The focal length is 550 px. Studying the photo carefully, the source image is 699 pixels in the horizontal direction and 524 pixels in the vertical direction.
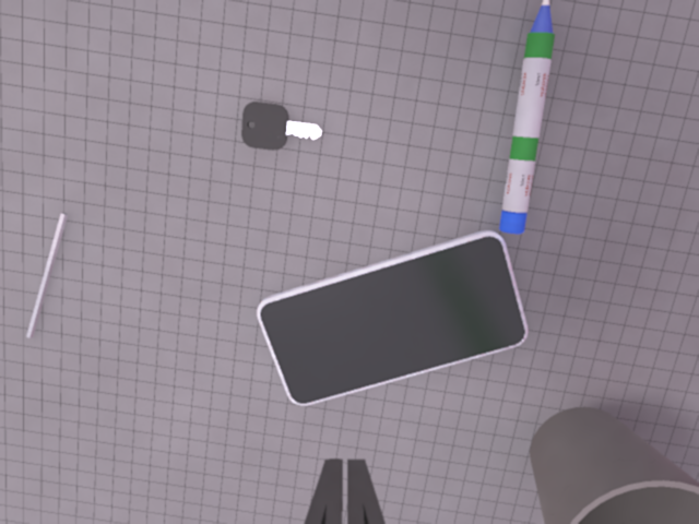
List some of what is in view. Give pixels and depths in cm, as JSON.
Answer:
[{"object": "key", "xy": [272, 127], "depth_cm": 29.6}, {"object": "phone", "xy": [394, 319], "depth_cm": 31.6}, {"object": "cup", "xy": [605, 467], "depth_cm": 26.4}, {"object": "marker", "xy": [528, 122], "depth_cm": 28.1}]

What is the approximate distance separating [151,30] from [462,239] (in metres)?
0.201

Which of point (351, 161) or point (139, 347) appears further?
point (139, 347)

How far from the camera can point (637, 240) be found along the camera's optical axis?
12.11 inches

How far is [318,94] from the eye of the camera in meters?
0.294

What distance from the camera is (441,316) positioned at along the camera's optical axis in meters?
0.314

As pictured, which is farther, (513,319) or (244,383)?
(244,383)

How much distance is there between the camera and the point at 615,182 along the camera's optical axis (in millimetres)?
300

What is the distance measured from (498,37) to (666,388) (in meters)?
0.228

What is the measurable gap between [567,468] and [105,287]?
27.7cm

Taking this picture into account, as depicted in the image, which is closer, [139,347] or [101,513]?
[139,347]

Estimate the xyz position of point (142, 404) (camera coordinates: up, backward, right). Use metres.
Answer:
(-0.090, -0.344, -0.130)

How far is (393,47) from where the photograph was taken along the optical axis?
28.7cm

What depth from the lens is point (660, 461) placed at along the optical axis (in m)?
0.266

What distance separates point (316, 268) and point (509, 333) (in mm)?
118

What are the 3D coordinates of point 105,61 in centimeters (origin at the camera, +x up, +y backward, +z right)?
(10.8, -29.4, -13.1)

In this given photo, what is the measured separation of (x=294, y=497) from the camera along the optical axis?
35.7 cm

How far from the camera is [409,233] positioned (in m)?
0.311
